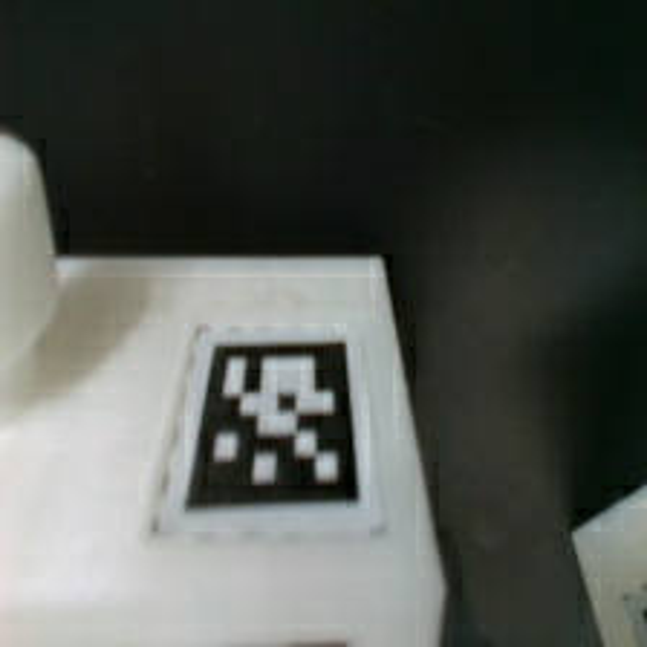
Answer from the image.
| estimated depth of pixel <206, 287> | 8.3 cm |
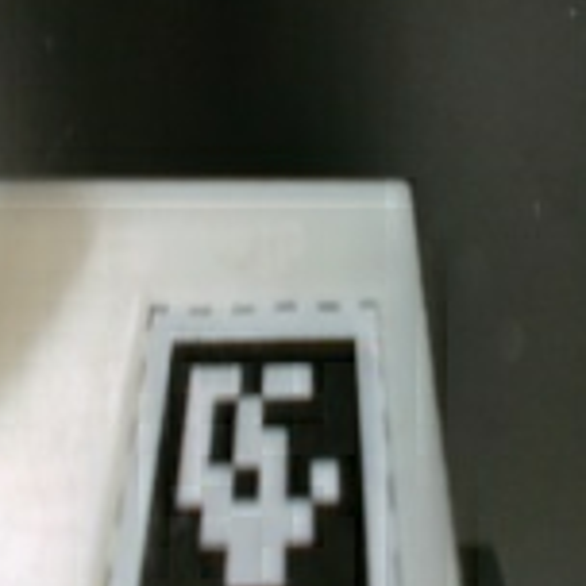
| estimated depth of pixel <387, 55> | 12.1 cm |
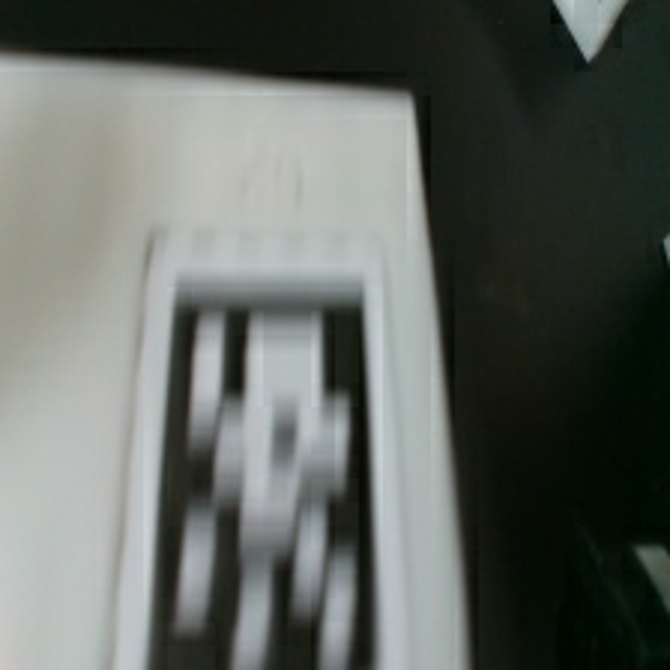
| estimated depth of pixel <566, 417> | 14.4 cm |
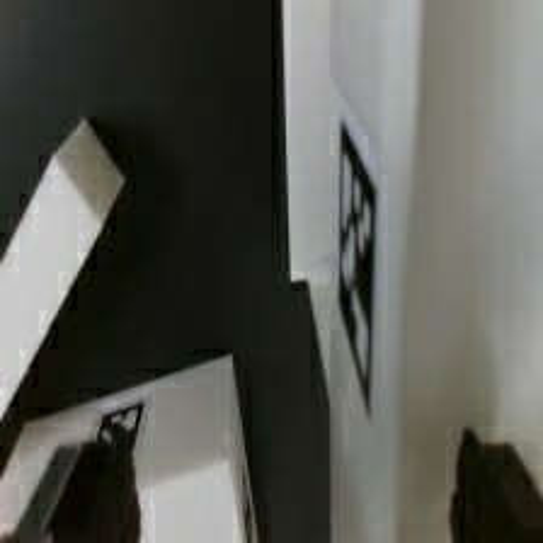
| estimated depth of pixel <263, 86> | 16.0 cm |
